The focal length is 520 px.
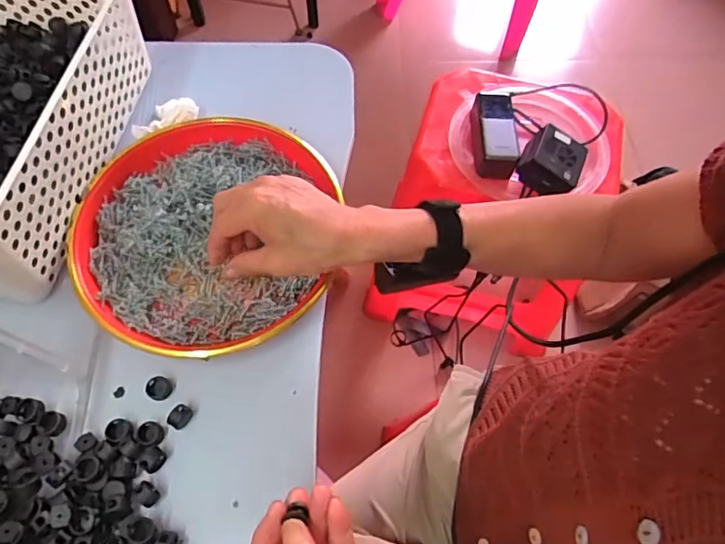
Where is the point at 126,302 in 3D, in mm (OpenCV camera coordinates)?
(-186, 24, 411)

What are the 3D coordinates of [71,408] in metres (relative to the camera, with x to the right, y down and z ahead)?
(-0.215, 0.101, 0.384)

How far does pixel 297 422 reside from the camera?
390 millimetres

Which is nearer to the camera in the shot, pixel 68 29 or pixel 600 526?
pixel 600 526

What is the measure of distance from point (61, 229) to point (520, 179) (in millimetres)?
589

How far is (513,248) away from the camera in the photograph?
0.386 meters

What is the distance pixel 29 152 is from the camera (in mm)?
361

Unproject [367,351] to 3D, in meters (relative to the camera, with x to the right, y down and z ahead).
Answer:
(0.011, 0.168, 1.095)

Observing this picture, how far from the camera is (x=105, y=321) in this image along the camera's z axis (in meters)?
0.393

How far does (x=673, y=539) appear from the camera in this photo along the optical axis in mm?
223

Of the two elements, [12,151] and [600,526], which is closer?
[600,526]

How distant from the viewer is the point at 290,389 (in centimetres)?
39.6

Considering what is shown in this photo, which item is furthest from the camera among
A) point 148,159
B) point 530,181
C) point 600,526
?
point 530,181

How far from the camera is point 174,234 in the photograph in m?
0.437

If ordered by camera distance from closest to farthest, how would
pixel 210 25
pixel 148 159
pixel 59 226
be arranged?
1. pixel 59 226
2. pixel 148 159
3. pixel 210 25

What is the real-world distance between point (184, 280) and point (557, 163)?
52.7 cm

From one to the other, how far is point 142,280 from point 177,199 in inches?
3.01

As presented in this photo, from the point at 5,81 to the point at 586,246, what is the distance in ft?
1.688

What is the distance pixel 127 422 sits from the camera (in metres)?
0.382

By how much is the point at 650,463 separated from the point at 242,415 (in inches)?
10.55

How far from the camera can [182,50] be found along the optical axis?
0.553 m

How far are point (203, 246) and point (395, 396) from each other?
0.729 meters

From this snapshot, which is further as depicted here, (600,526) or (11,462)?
(11,462)
